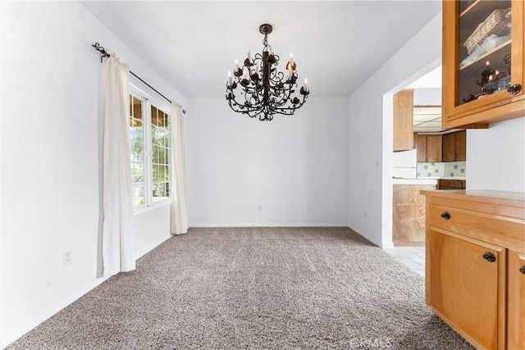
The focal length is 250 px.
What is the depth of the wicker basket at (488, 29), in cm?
148.5
